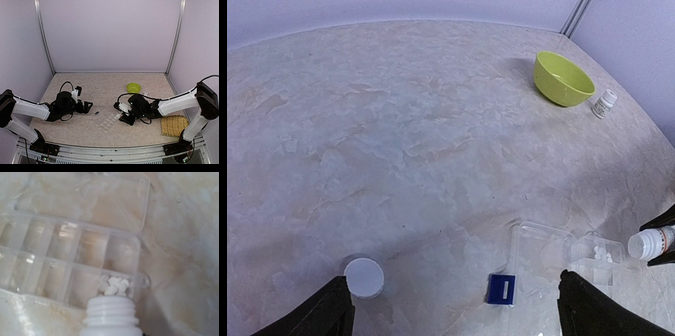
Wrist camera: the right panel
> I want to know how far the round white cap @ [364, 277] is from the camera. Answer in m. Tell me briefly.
Close to 0.154 m.
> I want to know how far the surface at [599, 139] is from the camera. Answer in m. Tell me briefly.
Close to 0.351 m.
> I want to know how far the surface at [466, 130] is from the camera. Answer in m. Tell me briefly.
Close to 0.279 m.
